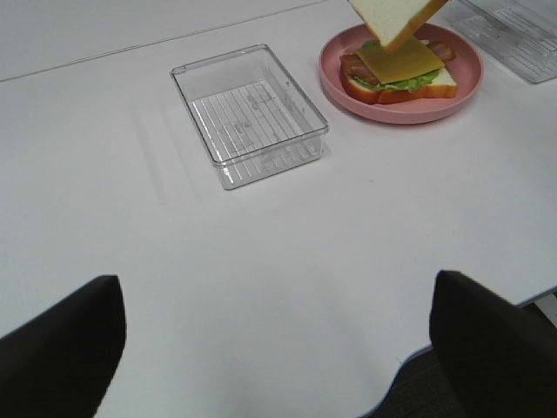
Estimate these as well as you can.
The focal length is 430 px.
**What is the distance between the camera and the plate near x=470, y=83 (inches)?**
Its depth is about 21.6 in.

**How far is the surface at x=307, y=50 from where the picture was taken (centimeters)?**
It's roughly 64.9 cm from the lens.

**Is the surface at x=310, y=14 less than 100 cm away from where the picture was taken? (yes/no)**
yes

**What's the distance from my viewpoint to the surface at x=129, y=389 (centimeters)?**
About 34.2 cm.

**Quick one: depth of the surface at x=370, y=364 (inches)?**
I'd estimate 13.6 in.

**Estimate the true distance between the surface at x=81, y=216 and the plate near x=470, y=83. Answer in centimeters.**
It's about 48.9 cm.

